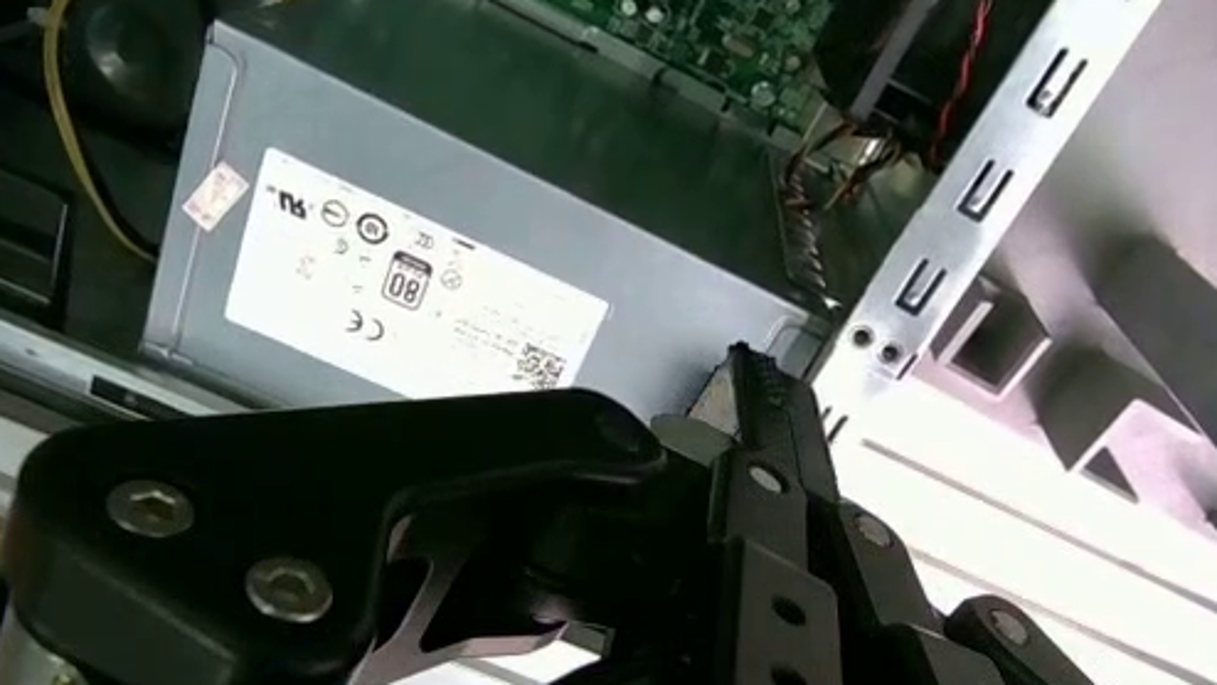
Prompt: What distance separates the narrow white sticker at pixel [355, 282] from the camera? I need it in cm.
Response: Close to 21.4 cm.

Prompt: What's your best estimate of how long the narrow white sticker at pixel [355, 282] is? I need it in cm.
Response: I'd say 7.7 cm.

